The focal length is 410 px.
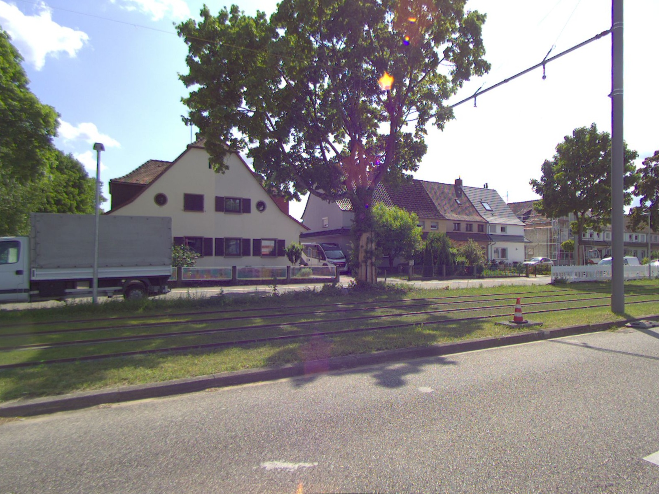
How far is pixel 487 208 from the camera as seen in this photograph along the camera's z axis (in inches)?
1918

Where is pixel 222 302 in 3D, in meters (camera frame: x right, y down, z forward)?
(-3.30, 1.66, 12.78)

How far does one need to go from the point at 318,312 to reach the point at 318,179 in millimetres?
6934

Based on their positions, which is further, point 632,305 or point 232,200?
point 232,200

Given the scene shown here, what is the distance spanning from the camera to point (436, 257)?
3040cm

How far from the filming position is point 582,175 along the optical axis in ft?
83.3

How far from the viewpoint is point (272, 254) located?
30.2 m

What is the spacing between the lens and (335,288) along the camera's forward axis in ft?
50.4

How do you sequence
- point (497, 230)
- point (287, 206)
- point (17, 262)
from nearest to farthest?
point (17, 262) → point (287, 206) → point (497, 230)

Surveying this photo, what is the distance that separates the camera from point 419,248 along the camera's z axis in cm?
3460

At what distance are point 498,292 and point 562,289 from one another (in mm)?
3713

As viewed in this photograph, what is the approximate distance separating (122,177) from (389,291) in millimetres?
20503

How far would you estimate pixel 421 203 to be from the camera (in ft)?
144

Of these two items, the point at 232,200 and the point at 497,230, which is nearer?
the point at 232,200

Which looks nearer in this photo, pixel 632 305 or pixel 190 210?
pixel 632 305

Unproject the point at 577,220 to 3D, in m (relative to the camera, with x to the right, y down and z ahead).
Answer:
(16.42, -1.66, 25.92)

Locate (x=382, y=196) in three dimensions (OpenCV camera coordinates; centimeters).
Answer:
(547, -505, 4170)

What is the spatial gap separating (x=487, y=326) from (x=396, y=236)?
2703cm

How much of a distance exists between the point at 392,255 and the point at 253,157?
2445cm

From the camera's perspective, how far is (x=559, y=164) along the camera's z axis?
87.5 feet

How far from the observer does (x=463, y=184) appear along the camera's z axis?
5071 centimetres

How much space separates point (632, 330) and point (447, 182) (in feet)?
141

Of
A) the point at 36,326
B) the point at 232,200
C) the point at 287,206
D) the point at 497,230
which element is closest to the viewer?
the point at 36,326
